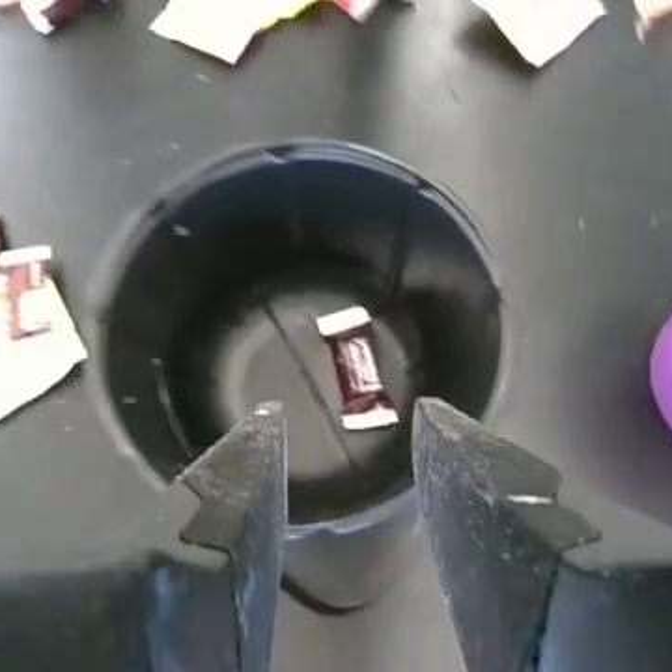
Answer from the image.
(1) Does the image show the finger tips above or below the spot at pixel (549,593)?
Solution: above
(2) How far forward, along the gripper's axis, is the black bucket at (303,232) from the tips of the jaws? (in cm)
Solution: around 25.0 centimetres
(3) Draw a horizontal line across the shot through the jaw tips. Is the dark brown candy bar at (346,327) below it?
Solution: no
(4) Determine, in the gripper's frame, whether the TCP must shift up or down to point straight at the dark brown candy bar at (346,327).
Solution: down
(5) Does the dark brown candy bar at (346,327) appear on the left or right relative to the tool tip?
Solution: right
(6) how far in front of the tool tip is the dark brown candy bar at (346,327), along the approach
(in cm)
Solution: around 25.8 centimetres
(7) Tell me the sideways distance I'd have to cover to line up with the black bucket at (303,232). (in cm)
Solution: left: 0.2 centimetres
